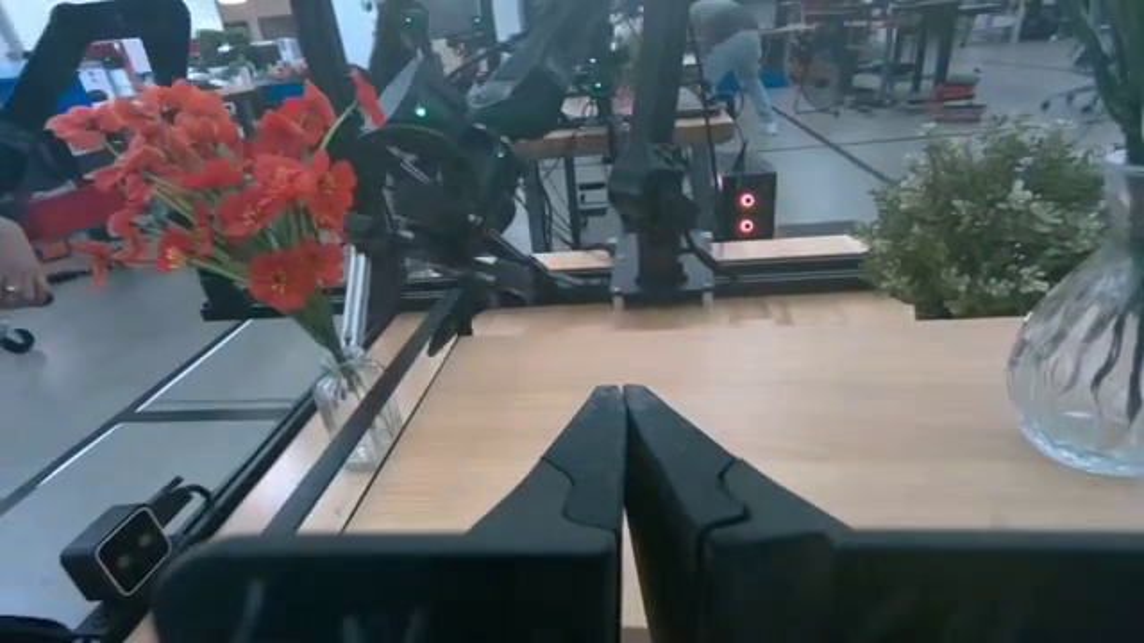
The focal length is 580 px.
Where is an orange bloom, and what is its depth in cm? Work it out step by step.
Pixel: (283, 284)
Edge pixels: (279, 250), (285, 311)
Size in the image = √((285 − 279)² + (311 − 250)²) = 61 px
Actual size ≈ 3.6 cm
Depth = focal length × actual size / size in the image = 580 × 3.6 / 61 = 34.2 cm
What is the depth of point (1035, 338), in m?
0.21
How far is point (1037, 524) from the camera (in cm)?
19.1
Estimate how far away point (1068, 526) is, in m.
0.19
